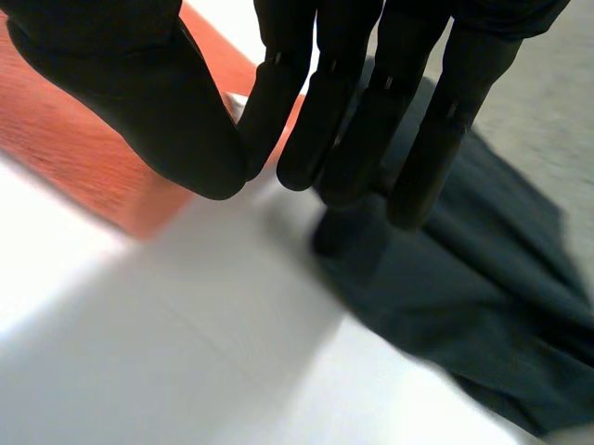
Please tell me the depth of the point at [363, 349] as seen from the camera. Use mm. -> The depth is 173mm.
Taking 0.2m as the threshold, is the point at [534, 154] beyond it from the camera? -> Yep
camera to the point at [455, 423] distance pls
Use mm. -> Roughly 176mm from the viewpoint.
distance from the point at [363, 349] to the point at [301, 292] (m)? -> Close to 0.04m.
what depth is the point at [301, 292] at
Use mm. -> It's 175mm away.
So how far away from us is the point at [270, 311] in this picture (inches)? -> Its depth is about 6in.
